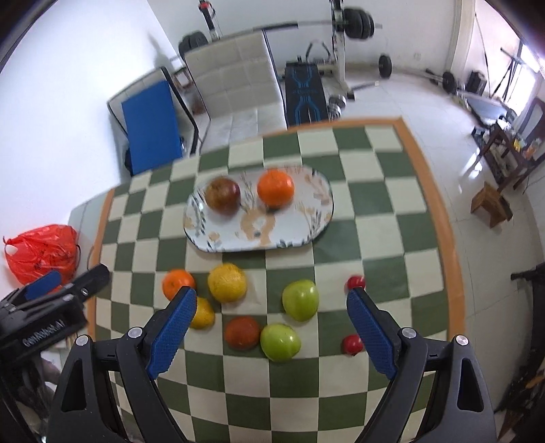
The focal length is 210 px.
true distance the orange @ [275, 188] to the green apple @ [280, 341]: 230 mm
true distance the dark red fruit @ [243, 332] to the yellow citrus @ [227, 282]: 76 mm
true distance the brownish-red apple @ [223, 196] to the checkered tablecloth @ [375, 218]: 262 mm
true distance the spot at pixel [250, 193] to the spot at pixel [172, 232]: 186 mm
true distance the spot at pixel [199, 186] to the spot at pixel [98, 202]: 424 mm
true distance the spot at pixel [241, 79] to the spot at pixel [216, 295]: 961 mm
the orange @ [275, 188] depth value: 331 mm
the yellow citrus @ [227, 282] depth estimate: 290 mm
